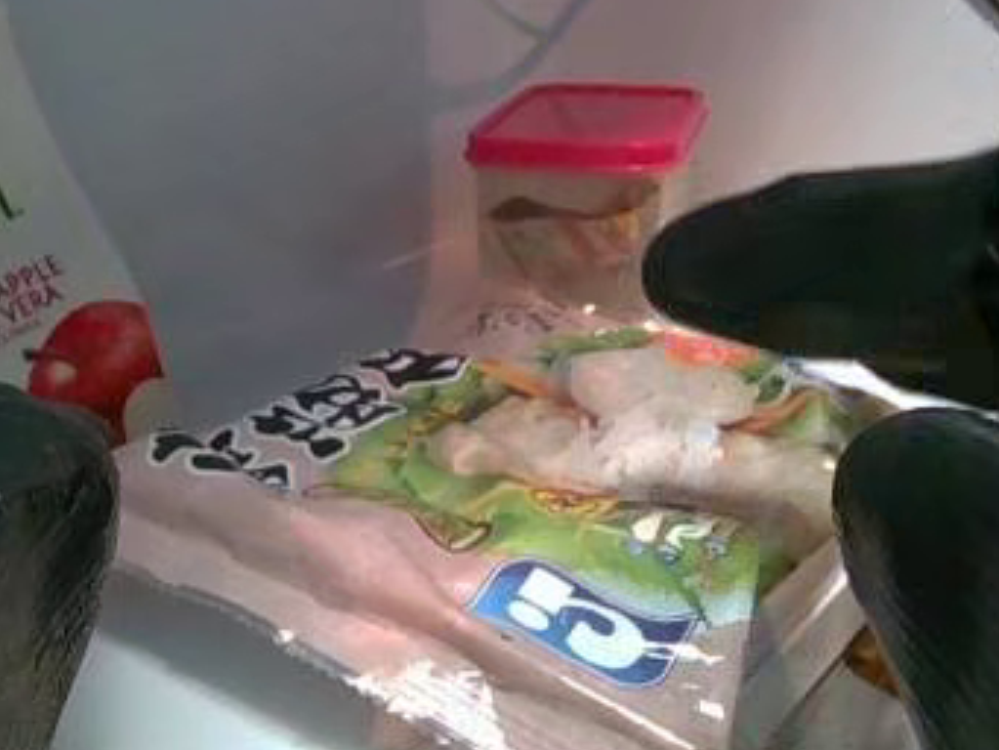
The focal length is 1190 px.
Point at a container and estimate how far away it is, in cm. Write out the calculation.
Position in the image: (575, 159)
Opposite edges: (467, 143), (659, 206)
Span in pixels = √((659 − 467)² + (206 − 143)²) = 202 px
Actual span ≈ 6.5 cm
Distance from the camera = focal length × actual span ÷ span in pixels = 1190 × 6.5 ÷ 202 = 38.3 cm
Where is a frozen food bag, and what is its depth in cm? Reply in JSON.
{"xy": [531, 525], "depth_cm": 23.9}
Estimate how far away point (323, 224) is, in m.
0.412
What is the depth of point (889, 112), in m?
0.390
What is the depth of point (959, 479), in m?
0.087
